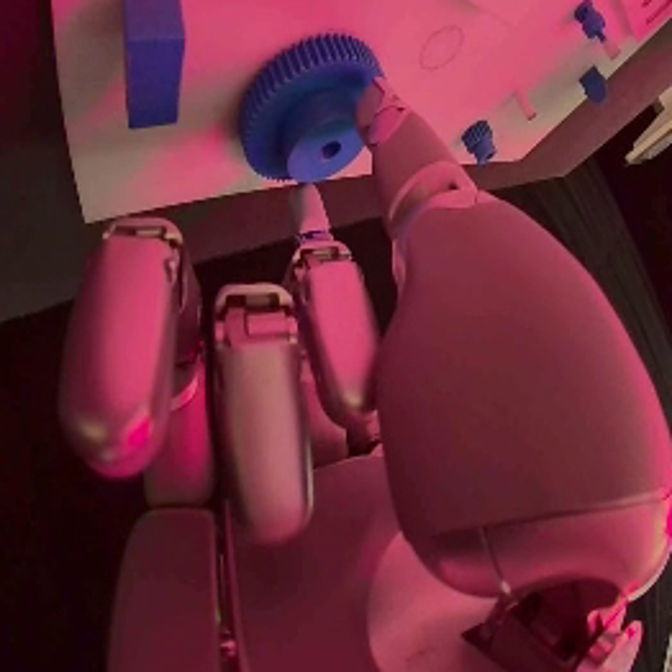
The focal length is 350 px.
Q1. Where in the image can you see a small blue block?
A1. 152,39

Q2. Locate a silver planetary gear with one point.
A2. no silver planetary gear in view

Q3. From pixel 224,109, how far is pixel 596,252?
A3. 71.9 inches

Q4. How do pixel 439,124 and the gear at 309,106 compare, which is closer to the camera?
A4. the gear at 309,106

